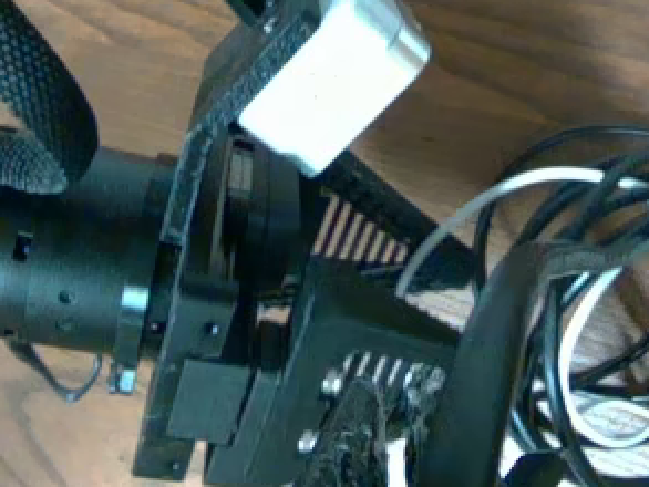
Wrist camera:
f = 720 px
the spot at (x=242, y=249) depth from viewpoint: 0.19 meters.
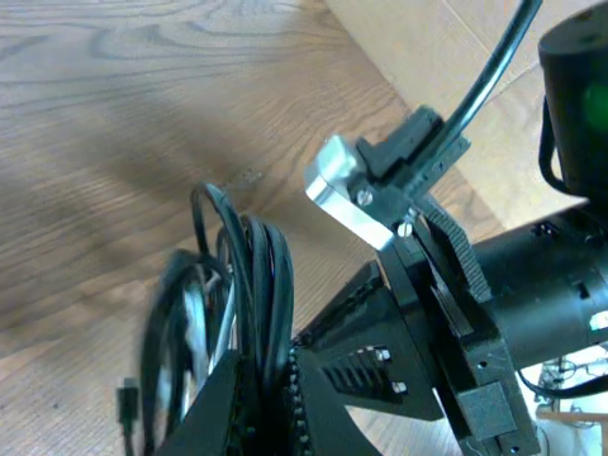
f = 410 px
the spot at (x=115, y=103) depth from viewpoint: 0.42 meters.
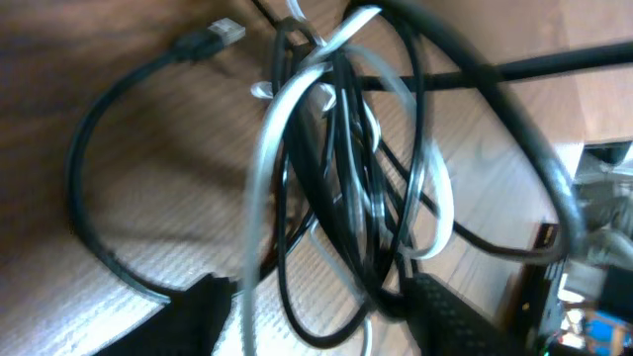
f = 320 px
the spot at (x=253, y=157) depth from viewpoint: 0.16 meters.
